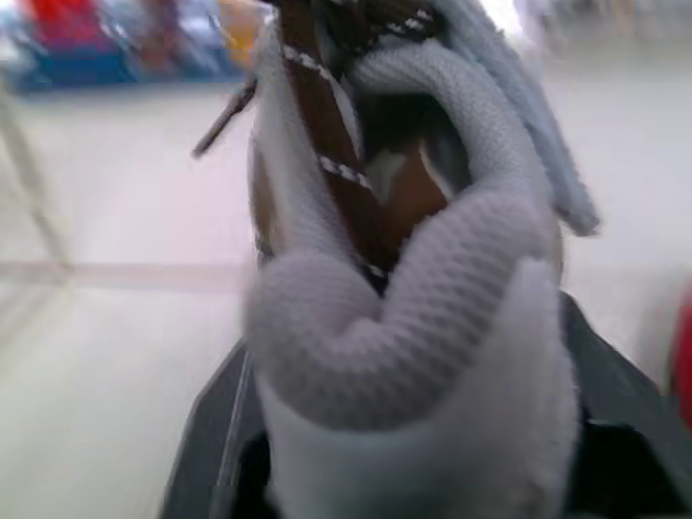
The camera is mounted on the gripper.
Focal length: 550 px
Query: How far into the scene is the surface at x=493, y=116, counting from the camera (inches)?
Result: Close to 2.7in.
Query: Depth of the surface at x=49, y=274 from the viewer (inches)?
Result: I'd say 8.8in.
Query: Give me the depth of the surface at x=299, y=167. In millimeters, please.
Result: Looks like 66mm.
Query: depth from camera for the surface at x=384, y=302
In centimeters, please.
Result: About 6.1cm from the camera.
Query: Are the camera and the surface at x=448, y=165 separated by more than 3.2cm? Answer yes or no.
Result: yes
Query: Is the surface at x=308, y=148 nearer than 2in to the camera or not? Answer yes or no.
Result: no
